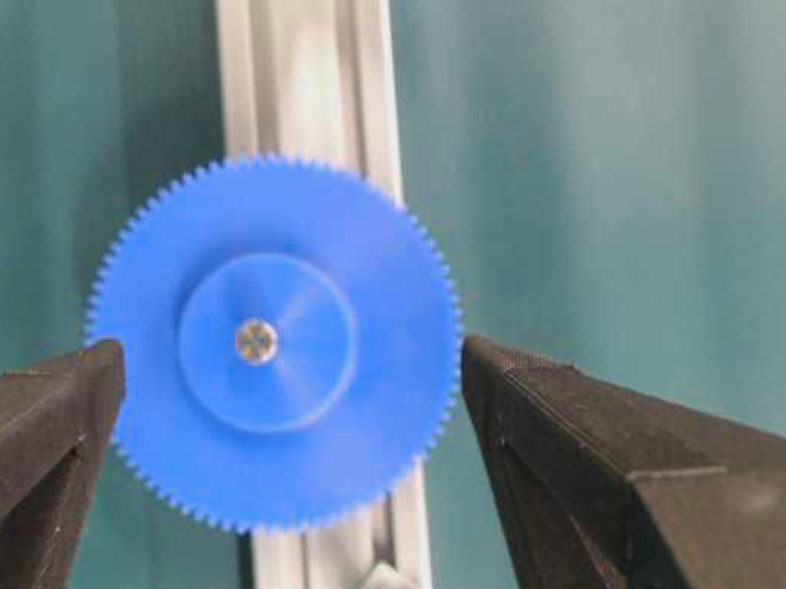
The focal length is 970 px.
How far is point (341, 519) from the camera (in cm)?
33.5
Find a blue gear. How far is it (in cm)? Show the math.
Location: (273, 347)
Edges: (229, 163), (328, 522)
Apparent span = √((328 - 229)² + (522 - 163)²) = 372 px
Physical span ≈ 12.3 cm
Depth = focal length · physical span / apparent span = 970 · 12.3 / 372 = 32.1 cm
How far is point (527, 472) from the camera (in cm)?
13.9
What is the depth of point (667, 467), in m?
0.10
